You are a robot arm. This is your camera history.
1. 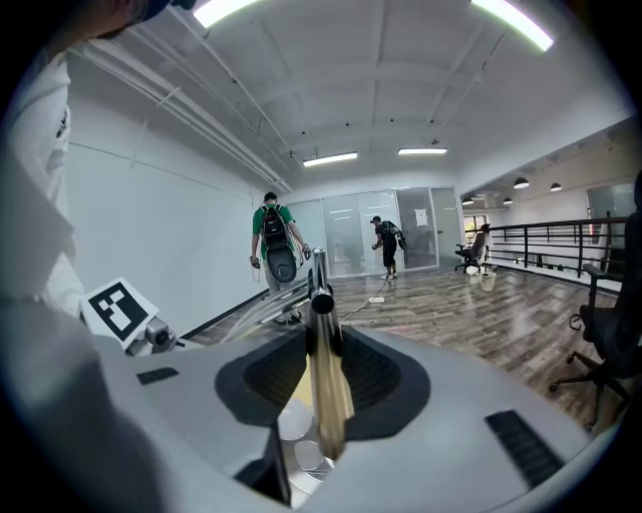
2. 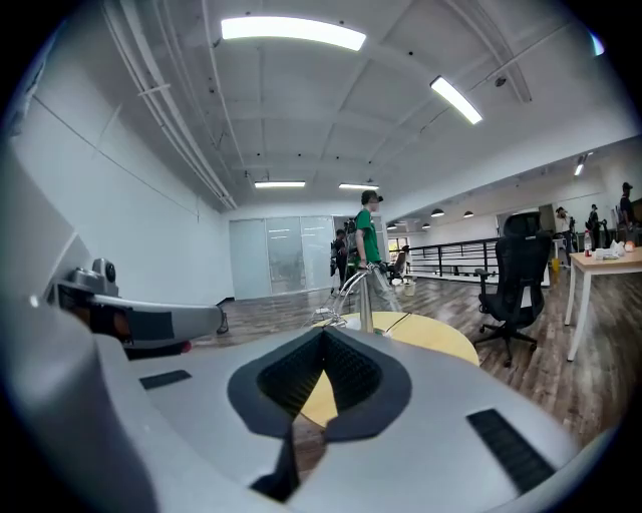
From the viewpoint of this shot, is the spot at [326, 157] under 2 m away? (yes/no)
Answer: No.
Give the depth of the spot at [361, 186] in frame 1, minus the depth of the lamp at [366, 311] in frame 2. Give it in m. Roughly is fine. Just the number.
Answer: 3.7
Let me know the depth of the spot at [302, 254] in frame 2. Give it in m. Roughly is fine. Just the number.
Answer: 4.7
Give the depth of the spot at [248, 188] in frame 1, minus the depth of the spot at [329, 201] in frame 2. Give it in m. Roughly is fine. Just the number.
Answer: -1.8
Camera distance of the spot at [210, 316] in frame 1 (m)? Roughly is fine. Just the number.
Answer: 1.9
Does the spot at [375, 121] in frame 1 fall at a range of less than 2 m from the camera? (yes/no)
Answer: No.
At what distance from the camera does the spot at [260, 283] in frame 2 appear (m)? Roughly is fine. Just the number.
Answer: 4.3
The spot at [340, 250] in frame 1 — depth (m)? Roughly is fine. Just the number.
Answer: 4.4
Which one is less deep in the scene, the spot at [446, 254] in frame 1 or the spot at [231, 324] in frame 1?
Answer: spot at [231, 324] in frame 1
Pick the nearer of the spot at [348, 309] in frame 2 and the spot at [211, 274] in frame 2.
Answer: spot at [348, 309] in frame 2
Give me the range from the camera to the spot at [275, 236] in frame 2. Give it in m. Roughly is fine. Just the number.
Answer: 4.6
